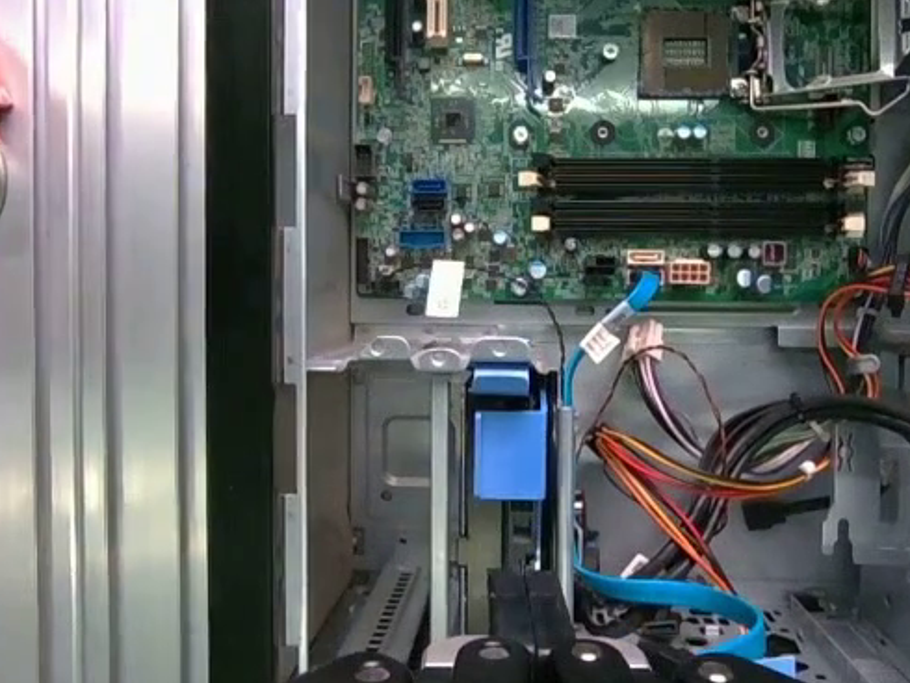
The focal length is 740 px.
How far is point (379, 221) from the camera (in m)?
0.358
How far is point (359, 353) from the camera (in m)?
0.220
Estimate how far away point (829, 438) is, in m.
0.324
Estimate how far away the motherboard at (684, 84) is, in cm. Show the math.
Actual size ≈ 23.6 cm
Edge pixels: (357, 84), (870, 84)
Size in the image = 870 - 357 = 513 px
Distance from the camera = focal length * actual size / size in the image = 740 * 23.6 / 513 = 34.0 cm
